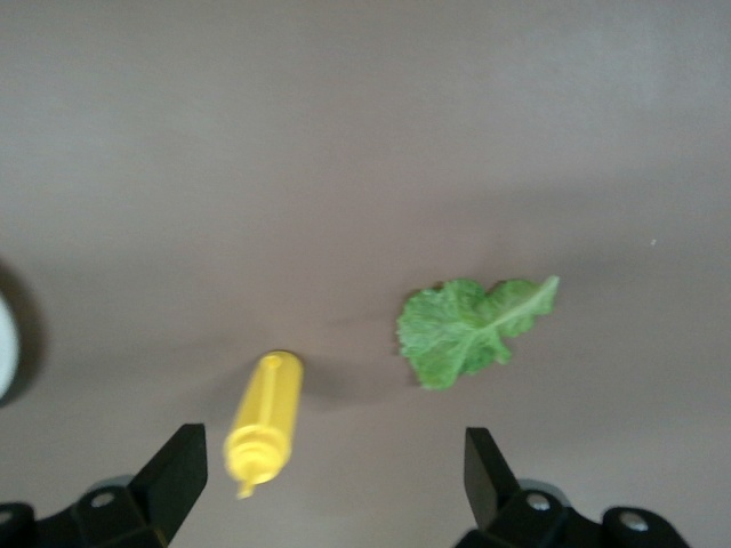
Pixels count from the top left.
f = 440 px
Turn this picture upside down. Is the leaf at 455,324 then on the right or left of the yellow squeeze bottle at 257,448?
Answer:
left
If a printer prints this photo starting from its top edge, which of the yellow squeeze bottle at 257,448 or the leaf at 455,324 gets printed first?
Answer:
the leaf
